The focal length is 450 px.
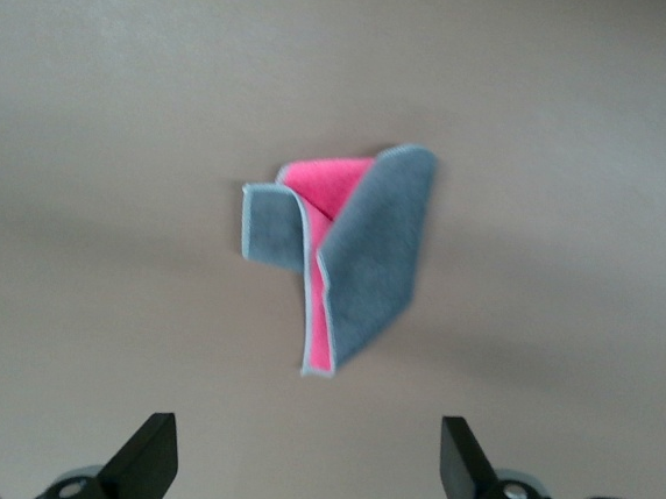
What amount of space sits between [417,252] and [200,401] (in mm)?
262

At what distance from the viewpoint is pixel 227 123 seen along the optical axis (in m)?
0.384

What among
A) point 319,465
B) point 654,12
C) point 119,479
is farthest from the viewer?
point 319,465

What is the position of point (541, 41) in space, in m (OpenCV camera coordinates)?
(0.168, -0.167, 0.359)

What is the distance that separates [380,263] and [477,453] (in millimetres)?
276

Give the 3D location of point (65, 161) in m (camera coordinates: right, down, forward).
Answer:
(-0.231, -0.077, 0.394)

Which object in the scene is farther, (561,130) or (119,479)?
(561,130)

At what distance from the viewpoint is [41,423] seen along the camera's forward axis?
0.462 m

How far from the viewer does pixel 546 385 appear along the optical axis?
1.435ft

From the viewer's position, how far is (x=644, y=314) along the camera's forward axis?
0.416 metres

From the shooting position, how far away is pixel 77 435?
465mm

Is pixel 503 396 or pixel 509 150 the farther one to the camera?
pixel 503 396

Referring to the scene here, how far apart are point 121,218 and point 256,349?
173 millimetres

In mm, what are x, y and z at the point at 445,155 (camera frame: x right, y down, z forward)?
(97, -81, 386)

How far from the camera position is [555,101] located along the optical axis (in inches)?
14.60

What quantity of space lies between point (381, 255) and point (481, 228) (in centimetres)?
9.5

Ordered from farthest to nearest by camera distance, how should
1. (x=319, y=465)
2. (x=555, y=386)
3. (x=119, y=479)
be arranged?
1. (x=319, y=465)
2. (x=555, y=386)
3. (x=119, y=479)

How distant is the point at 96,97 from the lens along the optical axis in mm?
380

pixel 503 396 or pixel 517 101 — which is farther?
pixel 503 396

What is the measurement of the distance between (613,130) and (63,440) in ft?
1.986

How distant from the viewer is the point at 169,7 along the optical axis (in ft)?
1.185

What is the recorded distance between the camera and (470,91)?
1.218 ft

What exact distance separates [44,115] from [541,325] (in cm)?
48.1
